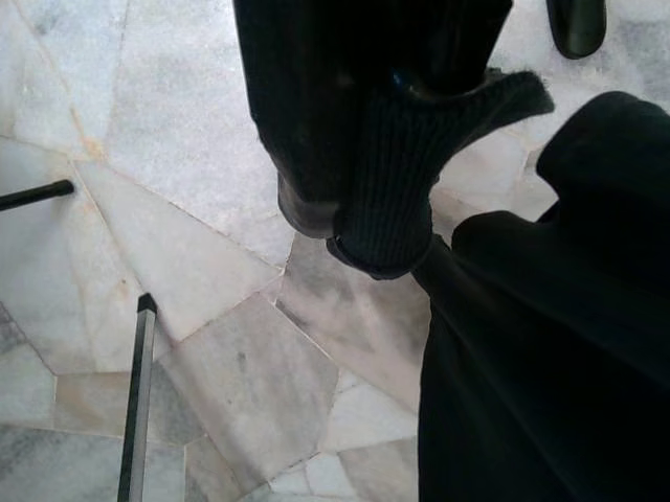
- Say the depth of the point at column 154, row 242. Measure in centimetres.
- Approximately 67.8 centimetres.
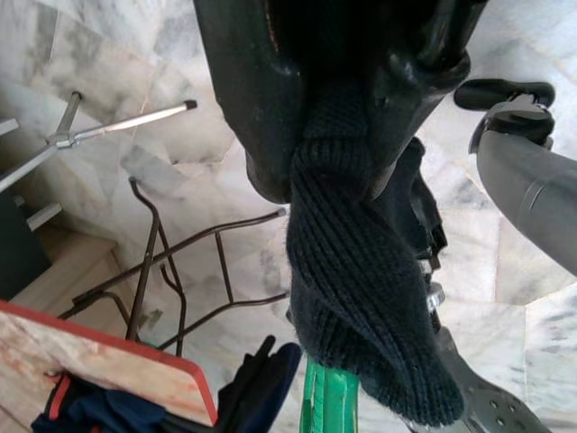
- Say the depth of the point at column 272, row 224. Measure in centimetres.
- Approximately 125.6 centimetres.
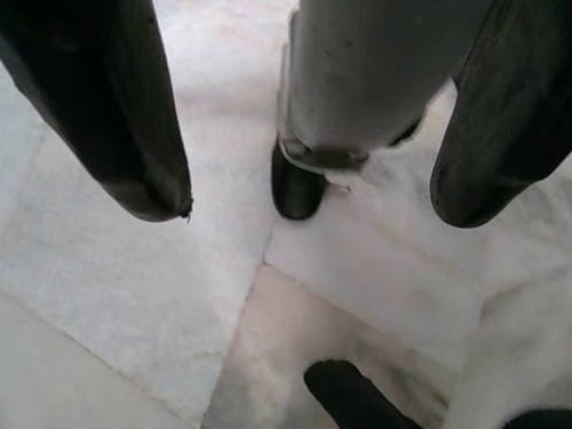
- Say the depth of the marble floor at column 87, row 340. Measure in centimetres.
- Approximately 58.0 centimetres.
